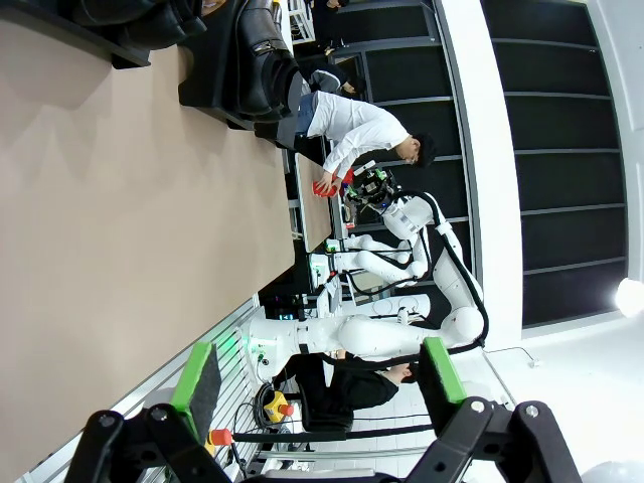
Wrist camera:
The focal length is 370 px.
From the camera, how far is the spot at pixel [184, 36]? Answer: Around 0.29 metres
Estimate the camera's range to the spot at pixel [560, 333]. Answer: Around 3.83 metres
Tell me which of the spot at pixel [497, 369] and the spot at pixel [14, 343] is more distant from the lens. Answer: The spot at pixel [497, 369]
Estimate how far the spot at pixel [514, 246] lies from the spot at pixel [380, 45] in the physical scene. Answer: Around 2.94 metres
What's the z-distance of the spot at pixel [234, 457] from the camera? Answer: Around 0.82 metres
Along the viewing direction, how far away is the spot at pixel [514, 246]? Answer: Around 3.88 metres
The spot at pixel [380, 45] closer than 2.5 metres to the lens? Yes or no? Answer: No
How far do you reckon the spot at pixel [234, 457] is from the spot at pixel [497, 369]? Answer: Around 3.65 metres
